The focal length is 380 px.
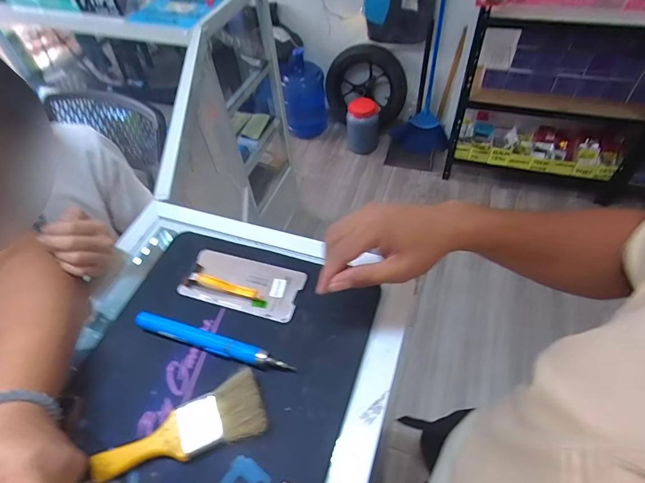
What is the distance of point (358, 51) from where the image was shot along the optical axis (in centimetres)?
198.0

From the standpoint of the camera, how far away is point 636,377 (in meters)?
0.21

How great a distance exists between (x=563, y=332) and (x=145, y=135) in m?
1.60

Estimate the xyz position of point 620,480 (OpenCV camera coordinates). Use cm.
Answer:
(14.2, 11.4, 18.2)

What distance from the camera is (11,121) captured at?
17.50 inches

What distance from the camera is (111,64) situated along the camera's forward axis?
2276 mm

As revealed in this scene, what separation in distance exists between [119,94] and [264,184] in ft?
2.03

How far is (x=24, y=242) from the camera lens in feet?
1.46

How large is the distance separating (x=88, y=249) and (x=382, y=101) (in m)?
1.99

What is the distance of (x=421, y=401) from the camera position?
1.45 metres

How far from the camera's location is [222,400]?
1.238ft

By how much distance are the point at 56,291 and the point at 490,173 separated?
197.9 cm

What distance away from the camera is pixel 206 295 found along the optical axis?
0.47m

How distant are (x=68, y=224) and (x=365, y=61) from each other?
1.91 metres

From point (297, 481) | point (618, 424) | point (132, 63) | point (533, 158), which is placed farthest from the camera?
point (132, 63)

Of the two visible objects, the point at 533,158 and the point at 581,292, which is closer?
the point at 581,292

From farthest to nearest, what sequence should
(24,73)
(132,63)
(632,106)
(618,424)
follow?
(132,63) > (632,106) > (24,73) > (618,424)

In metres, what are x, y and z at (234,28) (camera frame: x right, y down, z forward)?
(-0.392, -0.942, 1.691)

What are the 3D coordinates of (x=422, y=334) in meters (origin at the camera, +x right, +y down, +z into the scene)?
(0.386, 0.362, 1.481)

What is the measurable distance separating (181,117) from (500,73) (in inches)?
63.32

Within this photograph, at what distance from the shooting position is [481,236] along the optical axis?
0.37m

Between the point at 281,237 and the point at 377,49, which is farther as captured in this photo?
the point at 377,49
